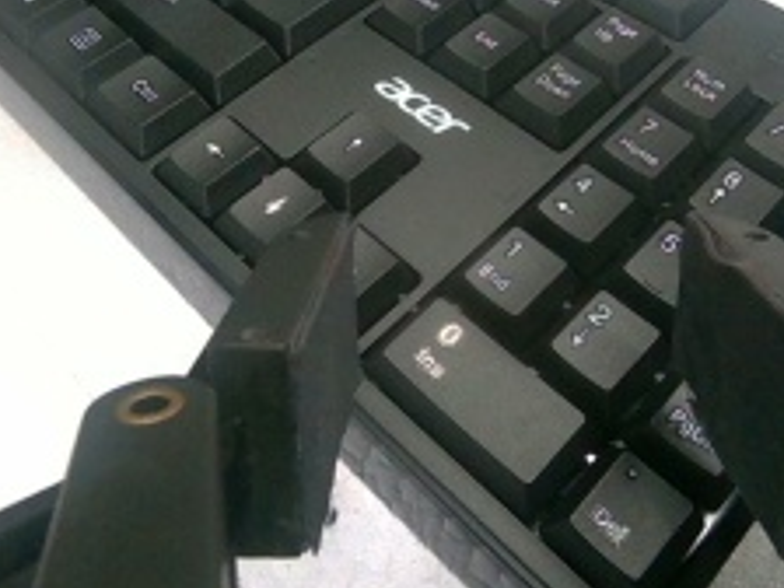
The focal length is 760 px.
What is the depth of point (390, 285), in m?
0.131
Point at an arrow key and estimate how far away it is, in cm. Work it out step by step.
Location: (274, 204)
Edges: (236, 241), (305, 182)
Size in pixels = sqrt((305 - 236)^2 + (241 - 182)^2) = 91 px
True size ≈ 1.7 cm
Depth = focal length * true size / size in pixels = 760 * 1.7 / 91 = 14.2 cm
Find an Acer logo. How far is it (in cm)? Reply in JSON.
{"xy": [421, 106], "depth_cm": 15.6}
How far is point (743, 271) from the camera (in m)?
0.082
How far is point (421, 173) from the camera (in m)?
0.146
